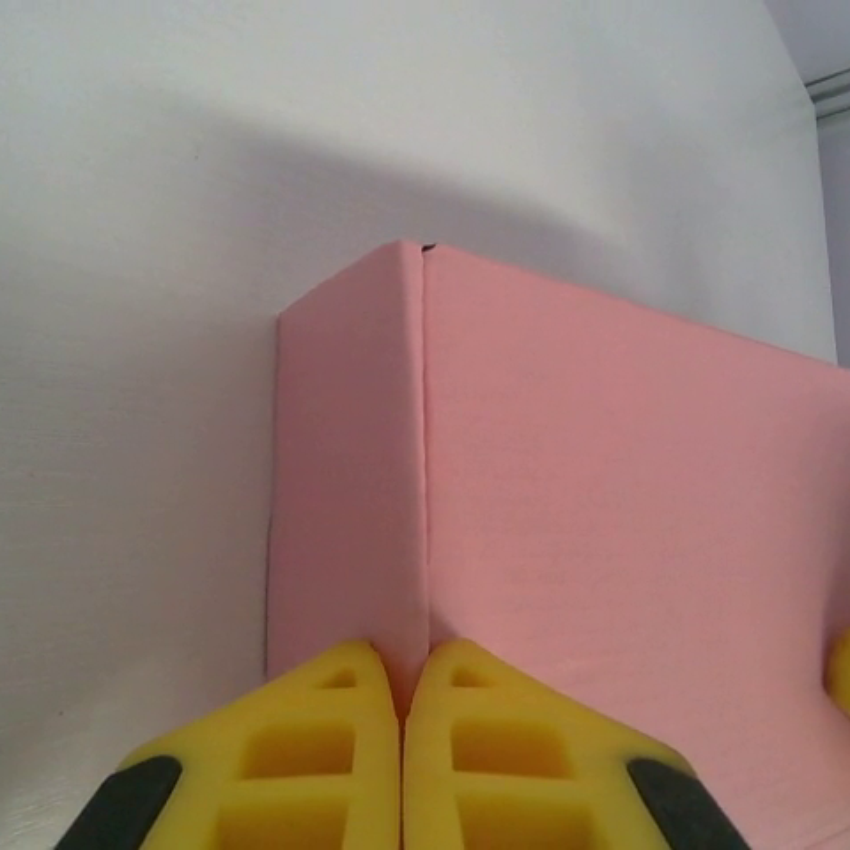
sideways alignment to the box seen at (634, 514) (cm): right 3.8
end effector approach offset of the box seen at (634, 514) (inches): 1.3
